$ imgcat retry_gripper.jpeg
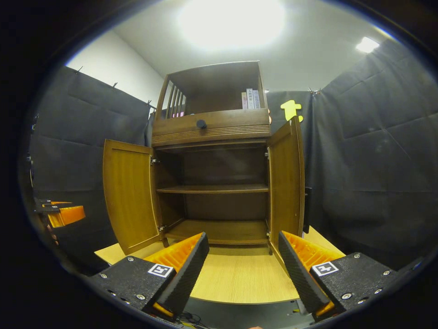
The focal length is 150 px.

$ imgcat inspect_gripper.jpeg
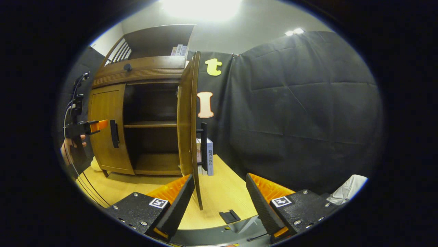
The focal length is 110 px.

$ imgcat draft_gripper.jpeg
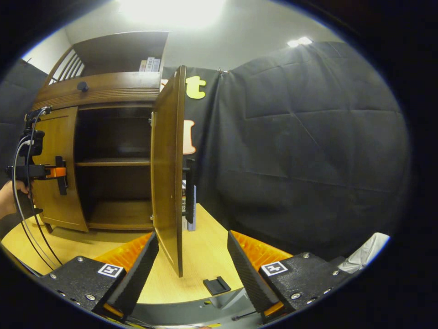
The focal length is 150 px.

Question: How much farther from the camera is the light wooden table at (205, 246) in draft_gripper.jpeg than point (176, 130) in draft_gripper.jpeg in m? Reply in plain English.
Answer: The light wooden table at (205, 246) in draft_gripper.jpeg is more remote from the camera than point (176, 130) in draft_gripper.jpeg by 0.326 m.

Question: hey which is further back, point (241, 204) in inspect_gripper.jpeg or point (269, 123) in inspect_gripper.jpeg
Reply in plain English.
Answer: Between point (241, 204) in inspect_gripper.jpeg and point (269, 123) in inspect_gripper.jpeg, the one lying at greater depth is point (269, 123) in inspect_gripper.jpeg.

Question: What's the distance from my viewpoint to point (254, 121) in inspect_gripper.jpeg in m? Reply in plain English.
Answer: Point (254, 121) in inspect_gripper.jpeg is at a depth of 0.877 m.

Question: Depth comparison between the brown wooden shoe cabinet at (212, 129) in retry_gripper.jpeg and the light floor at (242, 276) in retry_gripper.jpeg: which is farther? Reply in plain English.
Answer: In terms of distance to the camera, between the brown wooden shoe cabinet at (212, 129) in retry_gripper.jpeg and the light floor at (242, 276) in retry_gripper.jpeg the larger belongs to the brown wooden shoe cabinet.

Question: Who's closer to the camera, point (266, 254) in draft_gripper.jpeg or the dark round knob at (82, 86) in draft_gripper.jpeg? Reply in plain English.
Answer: Out of point (266, 254) in draft_gripper.jpeg and the dark round knob at (82, 86) in draft_gripper.jpeg, closest to the camera is point (266, 254) in draft_gripper.jpeg.

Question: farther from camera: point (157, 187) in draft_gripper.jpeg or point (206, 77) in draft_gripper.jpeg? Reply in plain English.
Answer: In terms of distance to the camera, between point (157, 187) in draft_gripper.jpeg and point (206, 77) in draft_gripper.jpeg the larger belongs to point (206, 77) in draft_gripper.jpeg.

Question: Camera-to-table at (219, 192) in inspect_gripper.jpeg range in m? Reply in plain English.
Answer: Seen from the camera, the table at (219, 192) in inspect_gripper.jpeg lies at a depth of 0.485 m.

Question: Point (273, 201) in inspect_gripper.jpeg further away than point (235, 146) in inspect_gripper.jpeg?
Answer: No.

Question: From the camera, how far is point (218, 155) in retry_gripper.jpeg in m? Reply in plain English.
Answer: Seen from the camera, point (218, 155) in retry_gripper.jpeg lies at a depth of 0.944 m.

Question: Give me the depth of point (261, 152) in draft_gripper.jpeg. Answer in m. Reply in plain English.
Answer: The z-distance from the camera to point (261, 152) in draft_gripper.jpeg is 0.853 m.

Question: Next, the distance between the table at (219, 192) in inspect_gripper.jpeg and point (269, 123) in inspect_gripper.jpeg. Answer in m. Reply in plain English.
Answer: The real-world distance between the table at (219, 192) in inspect_gripper.jpeg and point (269, 123) in inspect_gripper.jpeg is approximately 0.624 m.

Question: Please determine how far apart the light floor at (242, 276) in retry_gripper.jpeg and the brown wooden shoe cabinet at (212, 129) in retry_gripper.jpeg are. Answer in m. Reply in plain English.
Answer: Measured in 3D, the distance from the light floor at (242, 276) in retry_gripper.jpeg to the brown wooden shoe cabinet at (212, 129) in retry_gripper.jpeg is 0.695 m.

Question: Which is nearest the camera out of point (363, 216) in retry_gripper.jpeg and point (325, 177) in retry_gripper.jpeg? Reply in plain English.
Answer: Between point (325, 177) in retry_gripper.jpeg and point (363, 216) in retry_gripper.jpeg, the nearer to the camera turns out to be point (363, 216) in retry_gripper.jpeg.

